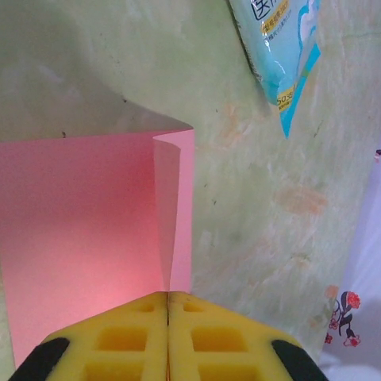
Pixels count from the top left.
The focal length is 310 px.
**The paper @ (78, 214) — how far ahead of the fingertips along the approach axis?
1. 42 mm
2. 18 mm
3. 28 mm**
3

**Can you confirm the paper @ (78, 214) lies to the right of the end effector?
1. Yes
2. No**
2

